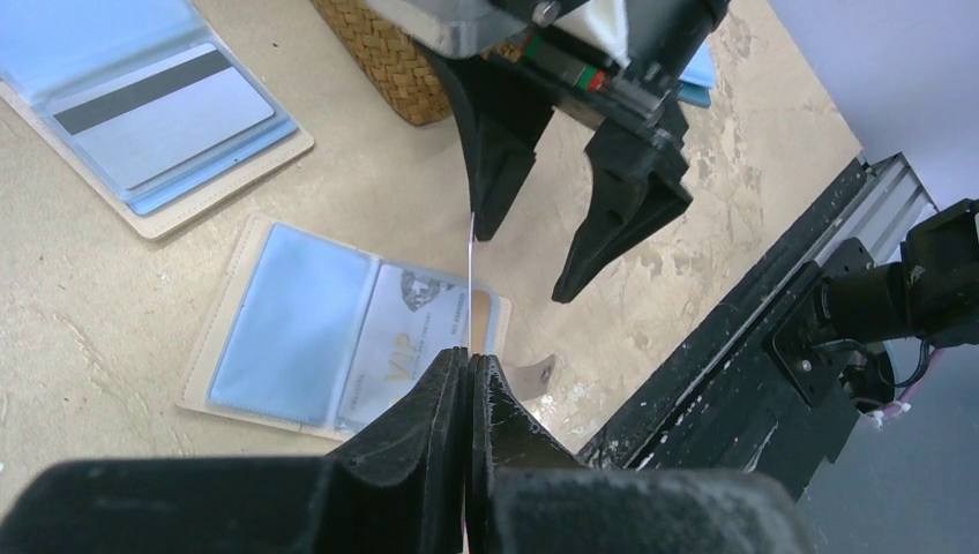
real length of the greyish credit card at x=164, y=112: 0.087 m
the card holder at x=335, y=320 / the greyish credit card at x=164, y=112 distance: 0.138 m
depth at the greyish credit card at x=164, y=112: 0.254 m
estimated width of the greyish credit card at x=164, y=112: 0.055 m
